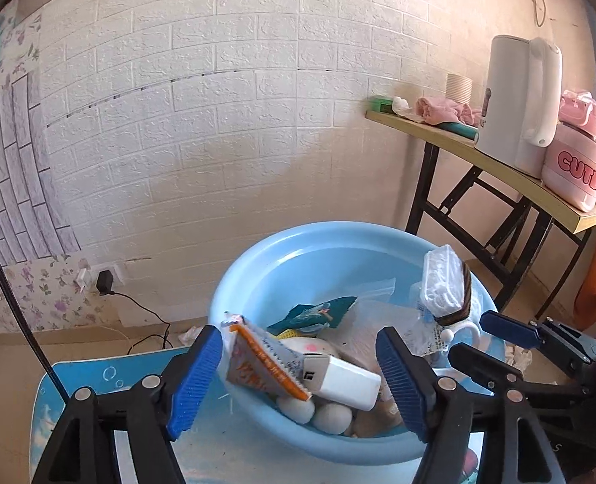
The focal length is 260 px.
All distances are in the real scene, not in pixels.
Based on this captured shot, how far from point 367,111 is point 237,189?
413 millimetres

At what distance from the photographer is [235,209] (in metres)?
0.692

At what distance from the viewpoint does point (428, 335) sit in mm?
169

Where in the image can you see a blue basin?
[279, 258]

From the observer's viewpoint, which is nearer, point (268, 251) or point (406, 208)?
point (268, 251)

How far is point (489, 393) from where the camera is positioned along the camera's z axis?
118mm

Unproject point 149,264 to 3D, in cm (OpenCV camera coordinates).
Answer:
(-45.7, 6.3, 70.2)

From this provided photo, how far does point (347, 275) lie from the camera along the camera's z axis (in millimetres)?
304

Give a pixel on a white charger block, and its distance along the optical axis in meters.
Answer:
(339, 379), 0.131 meters

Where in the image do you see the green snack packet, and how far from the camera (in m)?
(317, 313), 0.234 m

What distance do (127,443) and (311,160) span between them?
0.693 m

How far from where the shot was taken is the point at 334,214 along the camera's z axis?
31.14 inches

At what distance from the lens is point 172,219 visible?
2.134 feet

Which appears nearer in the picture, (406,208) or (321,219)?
(321,219)

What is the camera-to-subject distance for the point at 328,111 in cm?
60.9

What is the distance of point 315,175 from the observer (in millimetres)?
703

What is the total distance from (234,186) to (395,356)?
24.92 inches

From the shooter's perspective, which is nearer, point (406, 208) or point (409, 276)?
point (409, 276)

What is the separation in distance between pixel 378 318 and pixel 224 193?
0.562 m

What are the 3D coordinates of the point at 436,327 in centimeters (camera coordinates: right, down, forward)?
(10.6, 6.3, 16.9)

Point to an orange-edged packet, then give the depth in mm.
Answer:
(262, 363), 126 mm
